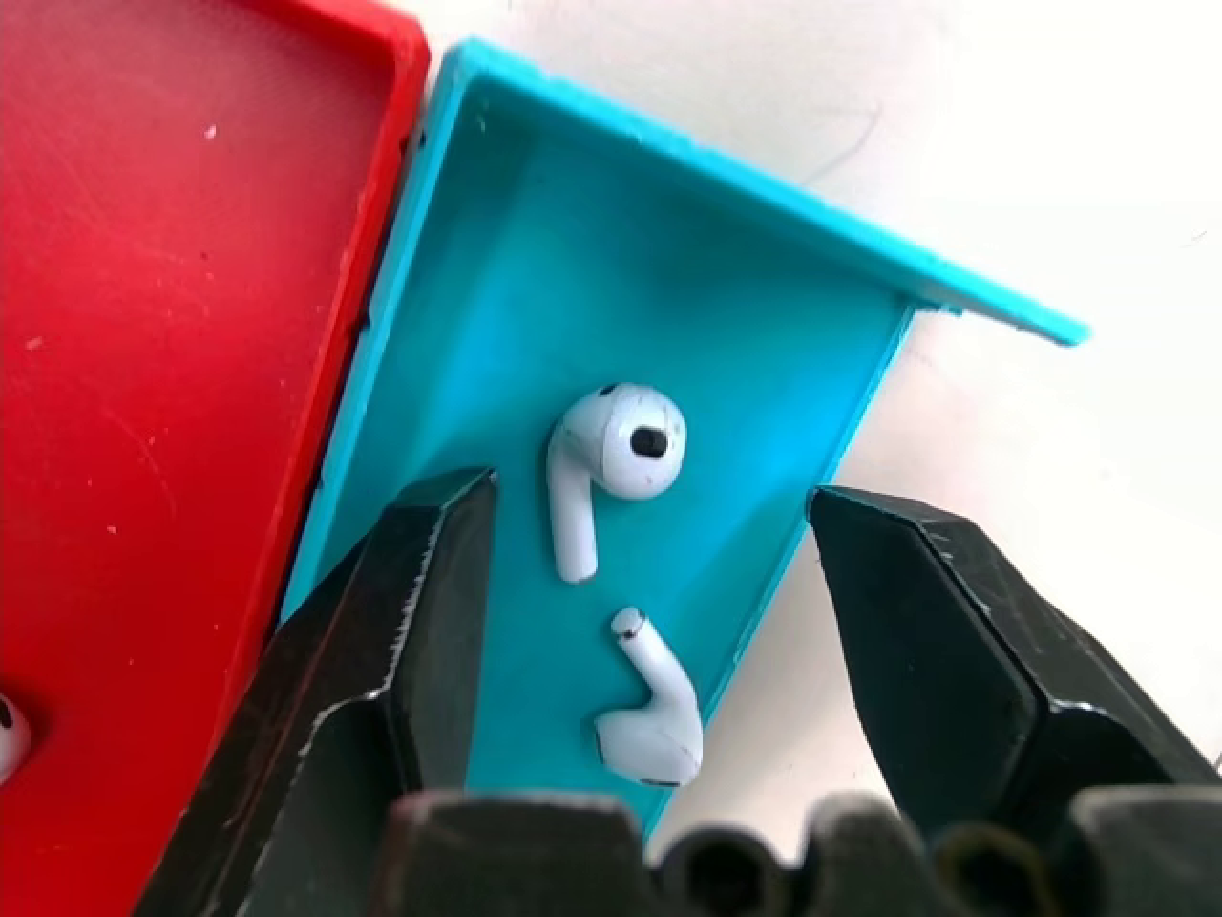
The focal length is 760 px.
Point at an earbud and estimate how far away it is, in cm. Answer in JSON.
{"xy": [621, 438], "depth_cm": 9.3}
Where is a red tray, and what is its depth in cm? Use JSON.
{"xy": [201, 151], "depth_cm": 8.4}
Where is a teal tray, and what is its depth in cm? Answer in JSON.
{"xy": [575, 249], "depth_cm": 9.4}
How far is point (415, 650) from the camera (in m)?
0.06
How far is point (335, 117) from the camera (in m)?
0.09
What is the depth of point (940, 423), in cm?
11.4
